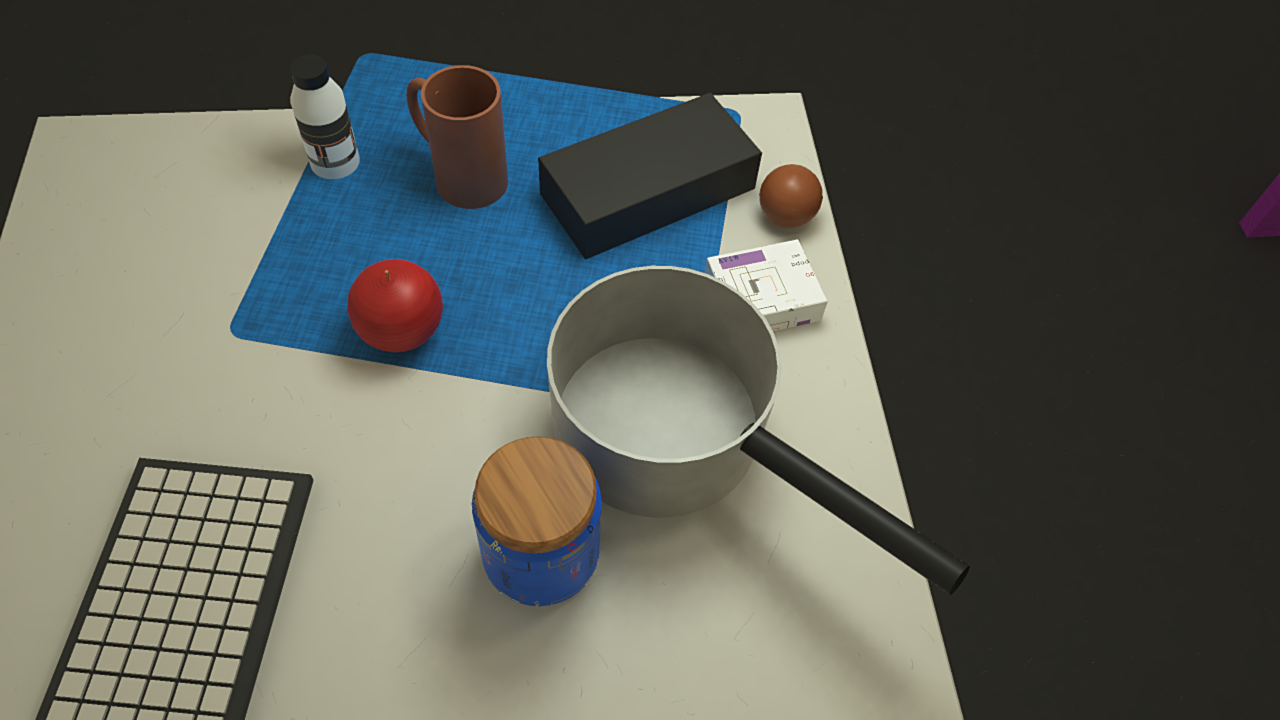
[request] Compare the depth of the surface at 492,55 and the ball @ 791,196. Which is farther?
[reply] The surface at 492,55
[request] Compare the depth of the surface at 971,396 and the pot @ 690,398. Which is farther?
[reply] The surface at 971,396
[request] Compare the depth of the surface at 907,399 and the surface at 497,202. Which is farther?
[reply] The surface at 907,399
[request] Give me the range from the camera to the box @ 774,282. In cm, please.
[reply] Approximately 86.7 cm
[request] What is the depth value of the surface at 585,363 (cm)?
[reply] Approximately 84.4 cm
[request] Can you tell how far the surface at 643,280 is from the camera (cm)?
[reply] Approximately 79.6 cm
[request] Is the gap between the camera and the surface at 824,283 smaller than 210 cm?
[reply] Yep
